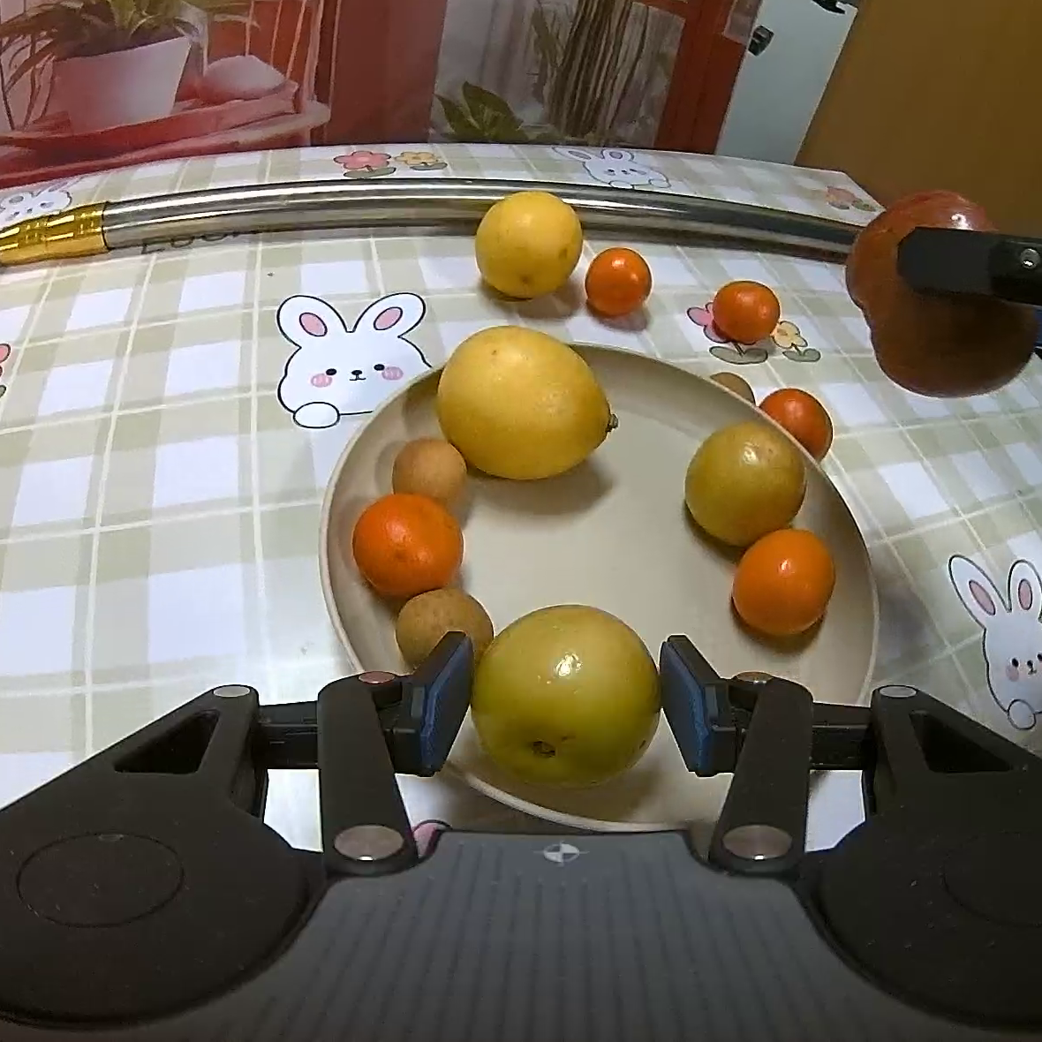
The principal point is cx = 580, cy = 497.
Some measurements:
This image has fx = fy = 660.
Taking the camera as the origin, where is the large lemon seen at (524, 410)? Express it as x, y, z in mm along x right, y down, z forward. -13, -27, 218
